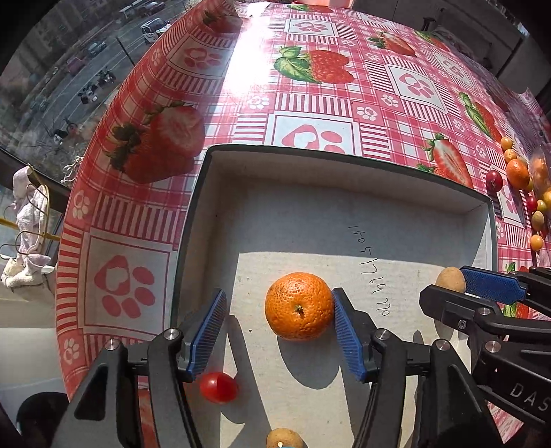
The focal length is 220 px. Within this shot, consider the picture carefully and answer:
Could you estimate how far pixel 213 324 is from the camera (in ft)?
0.286

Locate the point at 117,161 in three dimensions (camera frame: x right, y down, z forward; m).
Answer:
(-0.115, -0.048, 0.121)

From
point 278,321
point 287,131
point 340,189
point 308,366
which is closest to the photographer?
point 278,321

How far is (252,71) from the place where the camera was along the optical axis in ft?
0.604

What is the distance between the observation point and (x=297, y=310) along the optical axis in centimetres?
9.2

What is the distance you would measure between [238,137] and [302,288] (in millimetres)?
125

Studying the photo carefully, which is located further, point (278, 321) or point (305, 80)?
point (305, 80)

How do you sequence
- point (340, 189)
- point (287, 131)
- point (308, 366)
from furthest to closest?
1. point (287, 131)
2. point (340, 189)
3. point (308, 366)

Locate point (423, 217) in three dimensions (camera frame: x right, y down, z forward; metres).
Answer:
(0.109, -0.007, 0.131)

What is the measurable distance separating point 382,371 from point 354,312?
1.35 inches

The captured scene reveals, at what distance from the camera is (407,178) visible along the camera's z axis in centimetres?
11.4

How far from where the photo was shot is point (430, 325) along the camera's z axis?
11.2 centimetres

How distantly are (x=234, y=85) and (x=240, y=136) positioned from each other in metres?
0.071

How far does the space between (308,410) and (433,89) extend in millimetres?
353

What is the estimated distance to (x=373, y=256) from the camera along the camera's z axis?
127mm

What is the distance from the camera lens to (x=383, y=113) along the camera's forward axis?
0.163m

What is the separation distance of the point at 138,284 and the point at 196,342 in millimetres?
88

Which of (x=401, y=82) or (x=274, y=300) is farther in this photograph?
(x=401, y=82)

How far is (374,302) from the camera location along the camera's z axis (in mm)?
119

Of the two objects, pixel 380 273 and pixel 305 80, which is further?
pixel 305 80

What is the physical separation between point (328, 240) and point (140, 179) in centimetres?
14.2

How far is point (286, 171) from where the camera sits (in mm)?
130

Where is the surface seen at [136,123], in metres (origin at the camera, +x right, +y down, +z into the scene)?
(-0.111, -0.083, 0.133)
